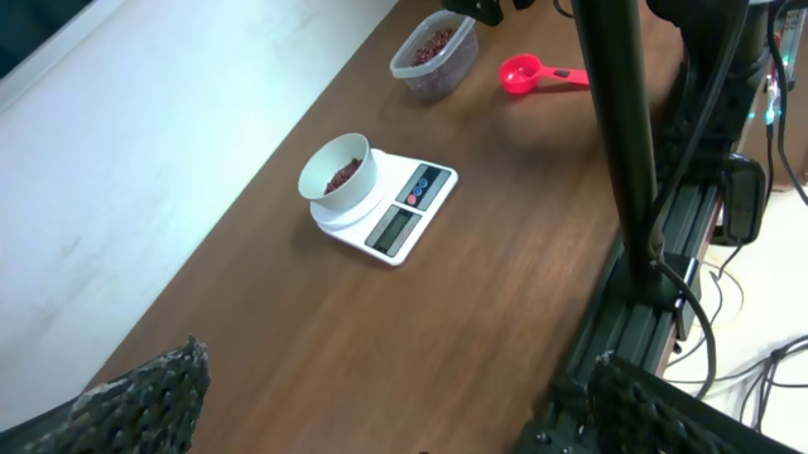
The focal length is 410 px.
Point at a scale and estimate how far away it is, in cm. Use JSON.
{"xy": [383, 226], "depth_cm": 54.4}
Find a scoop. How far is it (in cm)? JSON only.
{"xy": [523, 69], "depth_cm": 60.2}
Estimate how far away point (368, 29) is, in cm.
102.6
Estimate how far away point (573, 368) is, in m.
0.34
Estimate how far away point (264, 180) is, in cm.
84.6
